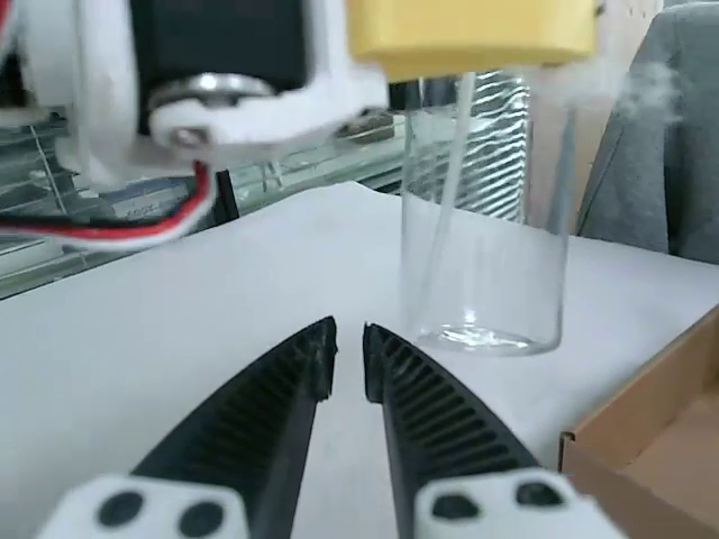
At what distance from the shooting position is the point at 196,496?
0.073m

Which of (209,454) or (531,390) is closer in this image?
(209,454)

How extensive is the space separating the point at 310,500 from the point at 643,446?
17.3 cm

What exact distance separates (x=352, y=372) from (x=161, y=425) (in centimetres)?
12.4

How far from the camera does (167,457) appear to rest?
0.086 meters

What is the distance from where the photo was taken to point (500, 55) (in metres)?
0.093

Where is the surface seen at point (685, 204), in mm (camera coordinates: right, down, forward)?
(282, -58, 452)

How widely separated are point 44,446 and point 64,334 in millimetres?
150

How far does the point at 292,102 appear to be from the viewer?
0.270 ft

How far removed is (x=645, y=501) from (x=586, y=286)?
0.278 metres

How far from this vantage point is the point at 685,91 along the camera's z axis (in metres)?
0.417

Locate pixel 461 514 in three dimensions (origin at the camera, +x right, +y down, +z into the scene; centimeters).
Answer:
(1.4, 3.6, 7.4)

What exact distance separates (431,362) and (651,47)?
17.04 inches

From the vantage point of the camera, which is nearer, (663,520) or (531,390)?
(663,520)

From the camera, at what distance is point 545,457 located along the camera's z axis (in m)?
0.267

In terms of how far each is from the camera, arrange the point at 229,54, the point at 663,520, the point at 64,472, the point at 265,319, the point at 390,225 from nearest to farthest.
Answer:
1. the point at 229,54
2. the point at 663,520
3. the point at 64,472
4. the point at 265,319
5. the point at 390,225

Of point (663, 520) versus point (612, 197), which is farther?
point (612, 197)

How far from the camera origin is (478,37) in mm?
86

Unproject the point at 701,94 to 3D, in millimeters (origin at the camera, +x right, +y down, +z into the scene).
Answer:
(269, -141, 409)

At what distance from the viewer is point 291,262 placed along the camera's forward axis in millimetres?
523

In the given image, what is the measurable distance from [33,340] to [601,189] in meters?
0.534

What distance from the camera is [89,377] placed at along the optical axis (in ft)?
1.225

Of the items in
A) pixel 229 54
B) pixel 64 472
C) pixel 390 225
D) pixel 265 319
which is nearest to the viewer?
pixel 229 54
